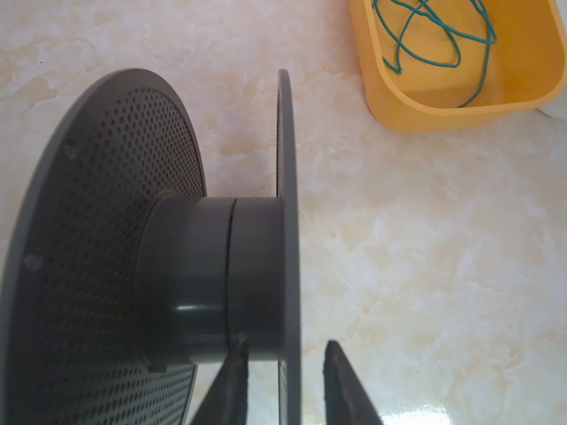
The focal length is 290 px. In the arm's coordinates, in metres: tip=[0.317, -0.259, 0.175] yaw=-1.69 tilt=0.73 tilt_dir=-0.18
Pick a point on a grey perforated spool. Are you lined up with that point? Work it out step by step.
Grey perforated spool: pixel (184, 255)
Going straight down, the gripper lands at: (281, 360)
Error right in the picture ≈ -0.035 m
Error up in the picture ≈ 0.032 m
Picture right, in the arm's axes = (cos(yaw), sin(yaw)) = (cos(-1.69), sin(-1.69)) = (-0.119, -0.993)
Picture up, in the arm's axes = (-sin(yaw), cos(yaw)) = (0.993, -0.119)
Move = error right * picture right + error up * picture up = -0.035 * (-0.119, -0.993) + 0.032 * (0.993, -0.119) = (0.036, 0.031) m
New position = tip + move = (0.317, -0.259) + (0.036, 0.031) = (0.353, -0.228) m
Length of the move = sqrt(0.036^2 + 0.031^2) = 0.048 m
Lined up (within 0.02 m)? 0.048 >= 0.02, so no
